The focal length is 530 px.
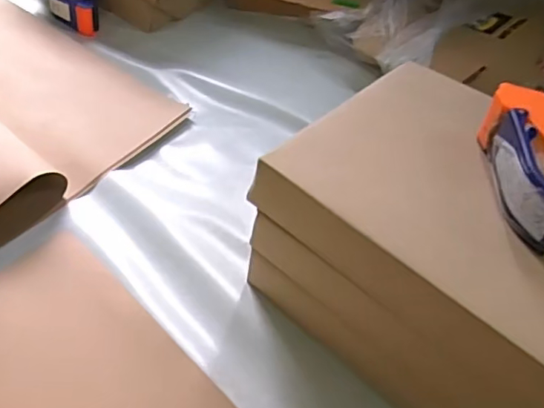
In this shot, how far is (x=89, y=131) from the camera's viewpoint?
788 millimetres

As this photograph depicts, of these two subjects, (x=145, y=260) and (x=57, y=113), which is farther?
(x=57, y=113)

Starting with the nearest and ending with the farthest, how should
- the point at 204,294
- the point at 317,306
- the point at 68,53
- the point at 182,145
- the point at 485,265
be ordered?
the point at 485,265, the point at 317,306, the point at 204,294, the point at 182,145, the point at 68,53

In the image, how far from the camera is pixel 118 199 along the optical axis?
0.708m

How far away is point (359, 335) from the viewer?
1.808 ft

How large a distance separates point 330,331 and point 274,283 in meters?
0.075

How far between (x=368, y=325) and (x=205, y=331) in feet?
0.580

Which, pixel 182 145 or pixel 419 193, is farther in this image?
pixel 182 145

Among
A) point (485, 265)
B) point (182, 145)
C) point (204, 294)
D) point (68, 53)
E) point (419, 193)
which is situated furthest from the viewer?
point (68, 53)

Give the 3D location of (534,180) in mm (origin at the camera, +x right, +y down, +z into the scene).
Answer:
(190, -20, 458)

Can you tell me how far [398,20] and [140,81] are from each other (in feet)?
1.448

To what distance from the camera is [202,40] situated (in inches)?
38.37

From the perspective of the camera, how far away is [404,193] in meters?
0.510

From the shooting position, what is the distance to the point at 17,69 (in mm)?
868

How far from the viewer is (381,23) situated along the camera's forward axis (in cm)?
92.5

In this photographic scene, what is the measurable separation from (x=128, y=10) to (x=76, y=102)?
292 mm

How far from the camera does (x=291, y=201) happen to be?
0.514 m

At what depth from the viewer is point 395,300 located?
0.491m

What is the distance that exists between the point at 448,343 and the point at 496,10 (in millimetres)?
708

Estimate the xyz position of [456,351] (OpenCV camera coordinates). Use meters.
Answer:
(0.136, 0.114, 0.471)

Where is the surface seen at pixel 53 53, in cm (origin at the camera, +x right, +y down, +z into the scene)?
(-41.6, -28.6, 92.0)

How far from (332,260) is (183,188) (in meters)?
0.291

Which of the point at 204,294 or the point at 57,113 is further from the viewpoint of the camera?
the point at 57,113
